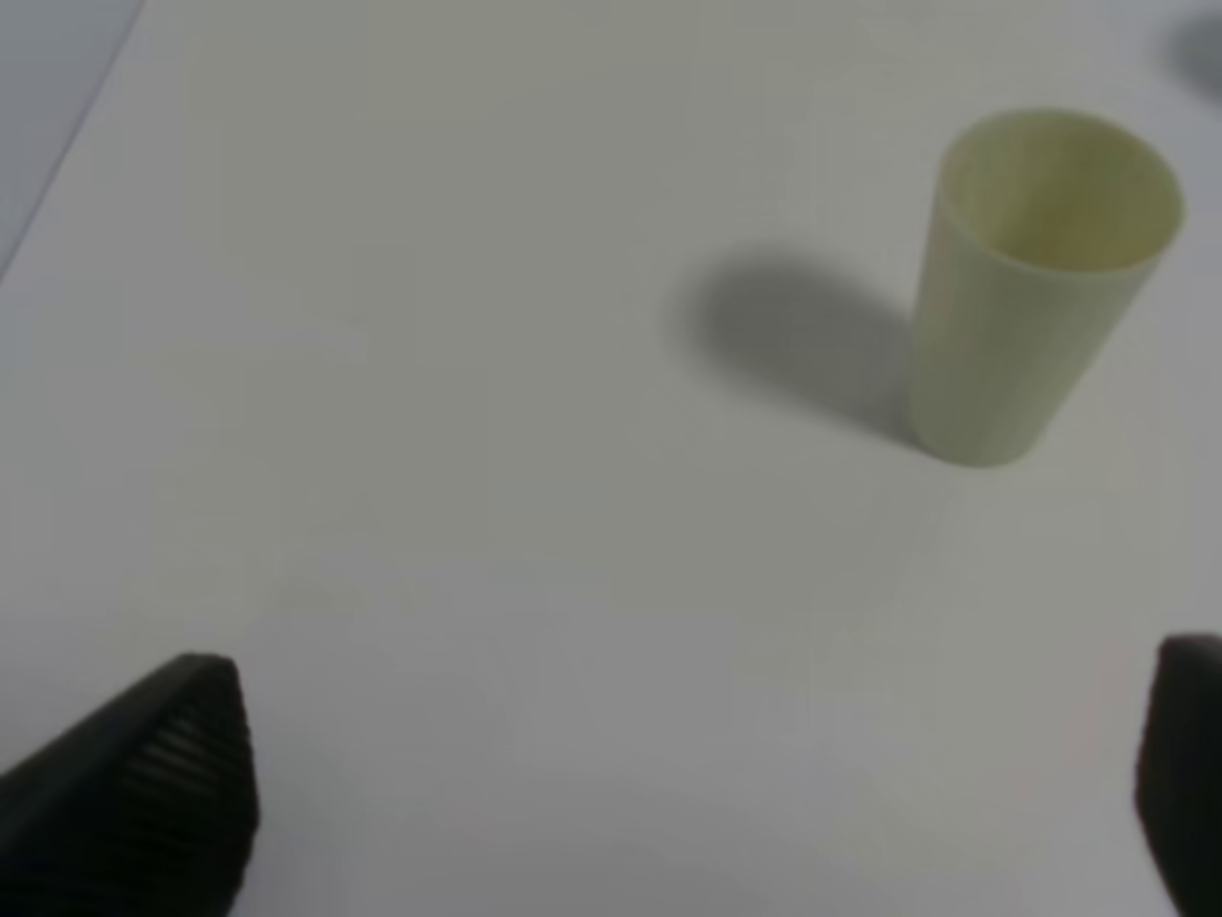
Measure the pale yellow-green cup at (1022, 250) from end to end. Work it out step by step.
Real span ≈ 10.9 cm
Edge pixels: (910, 419), (1109, 122)
Apparent span = sqrt((1109 - 910)^2 + (419 - 122)^2) = 358 px
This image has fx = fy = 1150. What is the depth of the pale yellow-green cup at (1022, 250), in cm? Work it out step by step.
Distance = focal length * real span / apparent span = 1150 * 10.9 / 358 = 35.0 cm
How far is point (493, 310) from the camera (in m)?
0.42
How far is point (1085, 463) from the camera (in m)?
0.39
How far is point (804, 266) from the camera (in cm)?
43.6
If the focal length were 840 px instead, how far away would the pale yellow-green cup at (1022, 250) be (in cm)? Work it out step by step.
Distance = focal length * real span / apparent span = 840 * 10.9 / 358 = 25.6 cm
